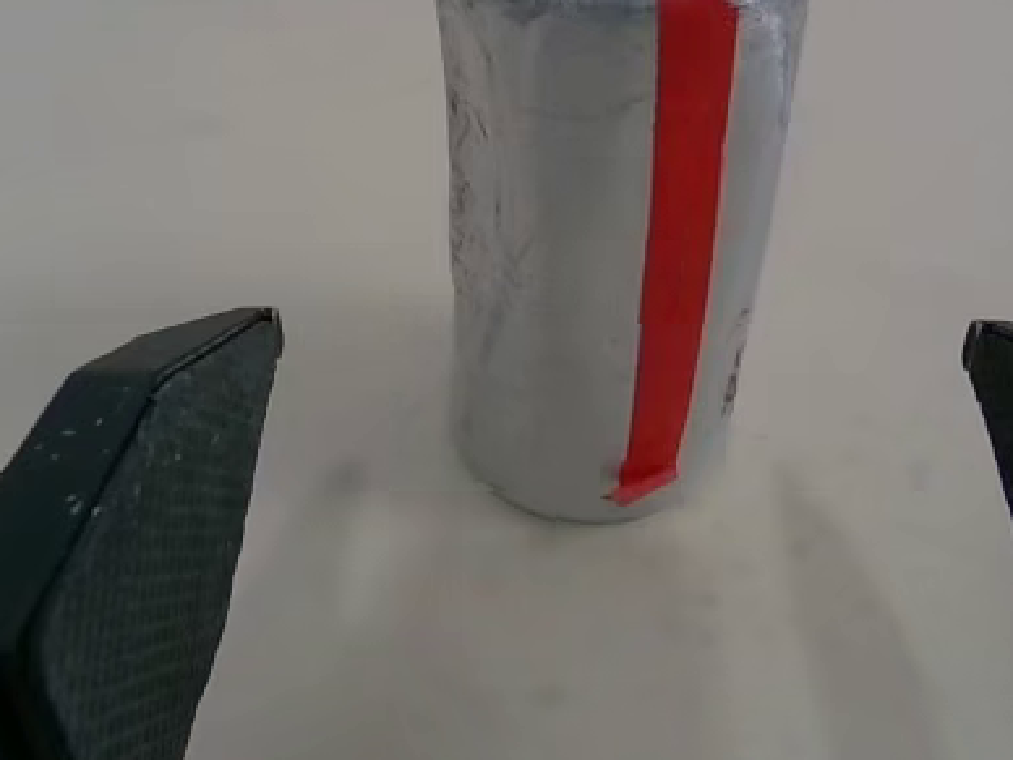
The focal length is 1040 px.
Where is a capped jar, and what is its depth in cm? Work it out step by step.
Position in the image: (617, 215)
Edge pixels: (447, 131), (787, 131)
Apparent size = 787 − 447 = 340 px
Real size ≈ 4.5 cm
Distance from the camera = focal length × real size / apparent size = 1040 × 4.5 / 340 = 13.8 cm
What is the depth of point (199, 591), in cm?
7.9
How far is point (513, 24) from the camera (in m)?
0.12
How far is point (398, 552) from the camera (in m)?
0.16
